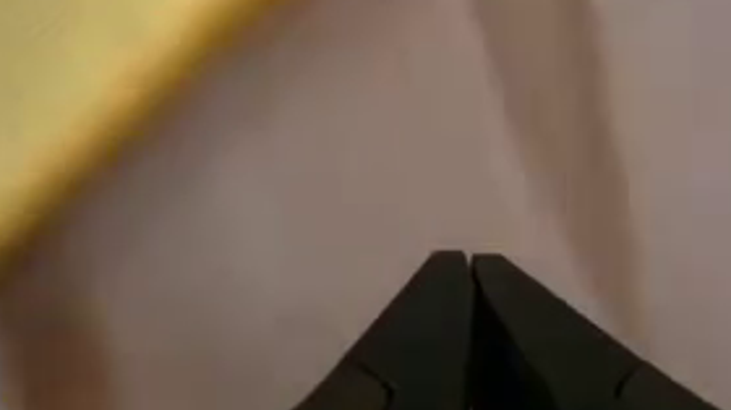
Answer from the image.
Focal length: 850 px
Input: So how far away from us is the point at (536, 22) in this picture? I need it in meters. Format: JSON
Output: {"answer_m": 0.17}
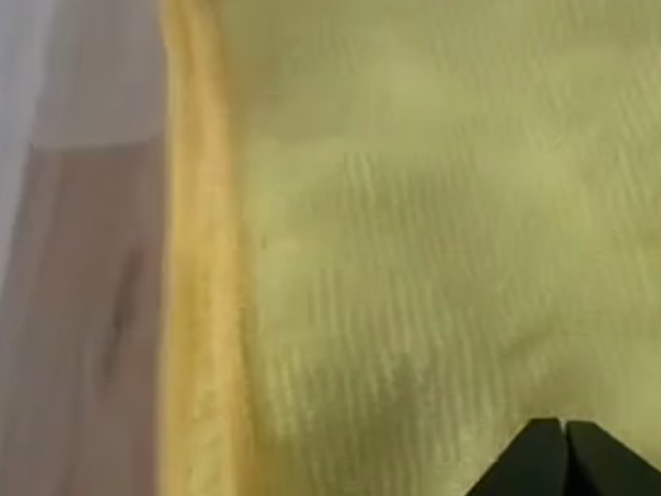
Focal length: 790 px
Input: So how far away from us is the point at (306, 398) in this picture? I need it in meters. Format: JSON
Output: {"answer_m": 0.13}
